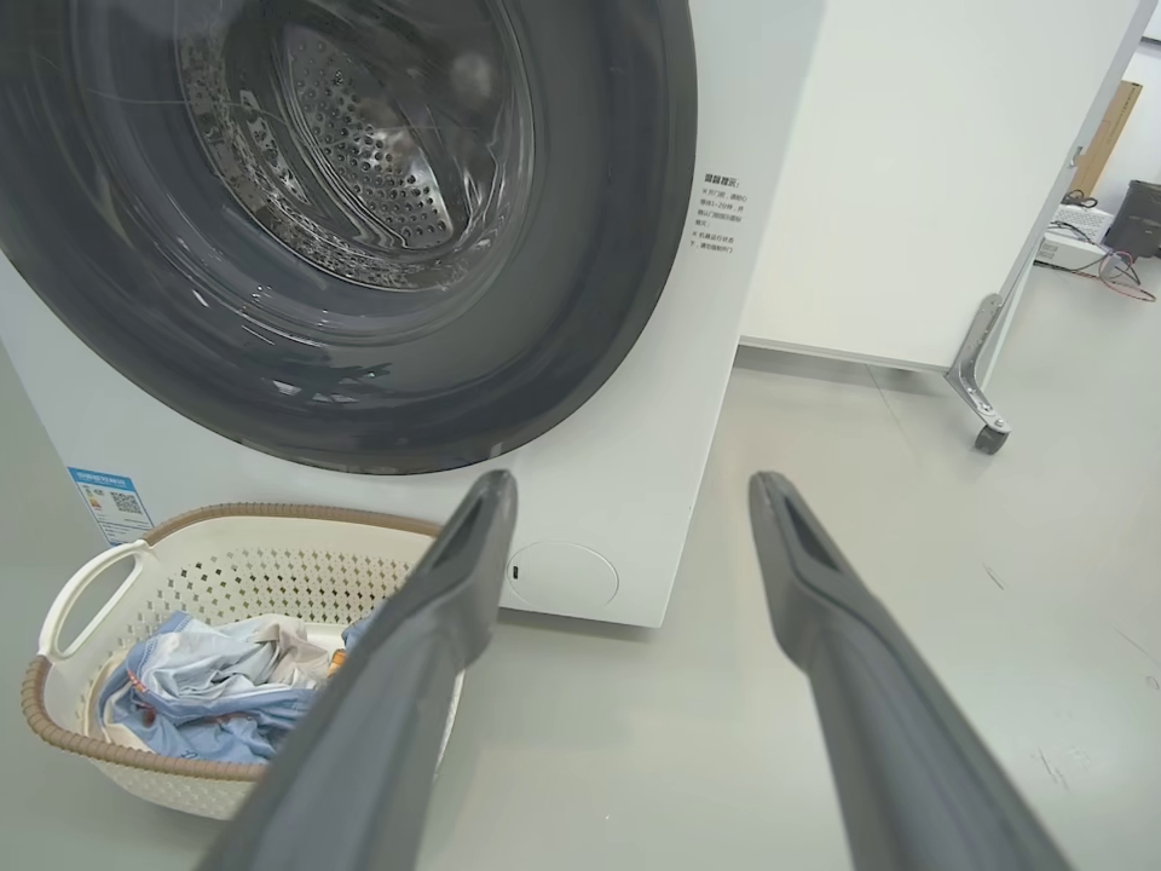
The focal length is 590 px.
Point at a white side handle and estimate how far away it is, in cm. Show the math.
Location: (53, 651)
Edge pixels: (38, 650), (145, 541)
Apparent size = √((145 − 38)² + (650 − 541)²) = 153 px
Real size ≈ 10.6 cm
Depth = focal length × real size ÷ apparent size = 590 × 10.6 ÷ 153 = 40.9 cm
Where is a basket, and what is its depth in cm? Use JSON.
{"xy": [241, 560], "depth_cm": 53.0}
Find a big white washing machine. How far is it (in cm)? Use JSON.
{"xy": [359, 225], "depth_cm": 42.4}
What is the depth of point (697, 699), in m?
0.583
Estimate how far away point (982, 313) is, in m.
1.043
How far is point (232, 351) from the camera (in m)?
0.416
